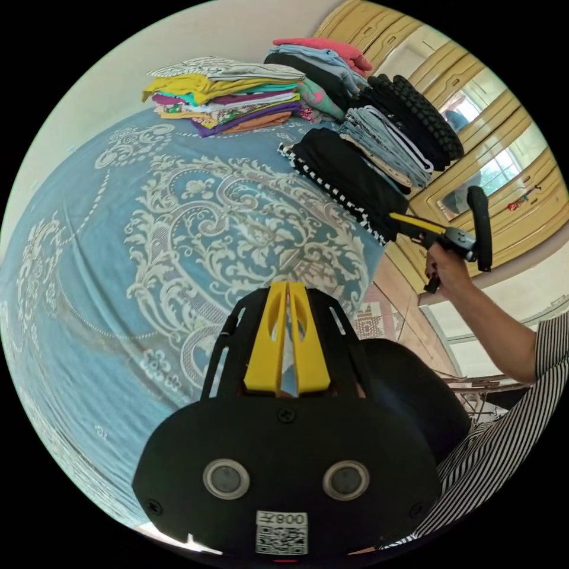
Tell me the distance from the viewpoint to the surface at (266, 184).
A. 0.385 m B. 1.592 m C. 0.189 m D. 0.783 m
Answer: A.
how far is the surface at (157, 240) from the surface at (206, 315) in real life
A. 0.121 m B. 0.182 m
Answer: B.
How far is the surface at (206, 315) from me, looking through this camera?
A. 0.255 m B. 0.425 m C. 0.153 m D. 0.092 m
Answer: A.
Estimate, in the real 3D scene, the distance from the surface at (209, 317) to the surface at (168, 283).
A. 0.159 m B. 0.099 m
Answer: B.
Need depth of the surface at (209, 317) from the camera.
A. 0.455 m B. 0.256 m
Answer: B.
Give an estimate of the distance between the surface at (266, 184) and the surface at (154, 197).
A. 0.137 m B. 1.184 m C. 0.281 m D. 0.577 m
Answer: C.
nearer the camera? the surface at (168, 283) or the surface at (364, 256)
A. the surface at (168, 283) B. the surface at (364, 256)
Answer: A.
distance camera the surface at (157, 240)
A. 0.125 m B. 0.060 m C. 0.547 m D. 0.261 m
Answer: D.
